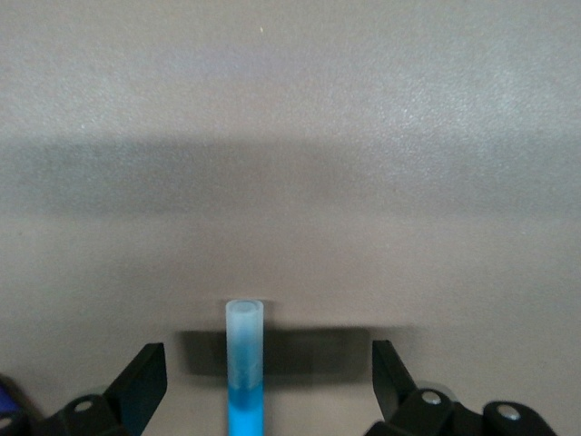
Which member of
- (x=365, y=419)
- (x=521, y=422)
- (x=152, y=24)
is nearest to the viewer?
(x=521, y=422)

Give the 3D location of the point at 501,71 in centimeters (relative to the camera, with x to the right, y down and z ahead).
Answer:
(7.7, -5.5, 12.9)

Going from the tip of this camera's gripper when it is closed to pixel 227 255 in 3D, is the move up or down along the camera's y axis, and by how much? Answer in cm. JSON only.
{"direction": "up", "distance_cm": 4.5}

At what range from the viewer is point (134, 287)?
15.1cm

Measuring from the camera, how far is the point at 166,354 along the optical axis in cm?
15.7

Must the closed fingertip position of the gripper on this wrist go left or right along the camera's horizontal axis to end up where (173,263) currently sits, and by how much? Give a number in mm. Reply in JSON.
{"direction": "left", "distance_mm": 39}

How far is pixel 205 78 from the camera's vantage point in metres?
0.132

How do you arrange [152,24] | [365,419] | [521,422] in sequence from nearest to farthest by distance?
[521,422]
[152,24]
[365,419]

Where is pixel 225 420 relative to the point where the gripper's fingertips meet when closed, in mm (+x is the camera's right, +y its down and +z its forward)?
(-21, 35, 0)

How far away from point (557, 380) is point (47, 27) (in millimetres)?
254

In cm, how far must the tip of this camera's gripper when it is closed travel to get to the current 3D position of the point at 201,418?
4.7

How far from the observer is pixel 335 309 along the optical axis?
5.92 inches

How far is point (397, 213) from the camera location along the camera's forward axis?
14.1cm

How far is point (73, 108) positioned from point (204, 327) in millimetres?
104

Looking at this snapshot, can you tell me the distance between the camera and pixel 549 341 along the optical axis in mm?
151

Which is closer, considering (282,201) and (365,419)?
(282,201)

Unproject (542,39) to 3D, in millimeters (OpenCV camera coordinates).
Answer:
(90, -65, 126)

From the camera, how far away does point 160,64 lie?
0.430 feet

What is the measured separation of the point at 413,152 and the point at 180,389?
0.478ft

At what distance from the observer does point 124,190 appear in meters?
0.142

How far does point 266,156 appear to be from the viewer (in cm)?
13.7

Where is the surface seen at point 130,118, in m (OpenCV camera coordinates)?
(-0.063, -0.039, 0.136)

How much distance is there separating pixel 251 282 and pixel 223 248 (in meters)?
0.019

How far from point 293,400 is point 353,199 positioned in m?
0.096

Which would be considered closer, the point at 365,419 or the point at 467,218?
the point at 467,218

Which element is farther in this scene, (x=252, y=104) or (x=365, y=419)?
(x=365, y=419)

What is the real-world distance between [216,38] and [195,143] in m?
0.039
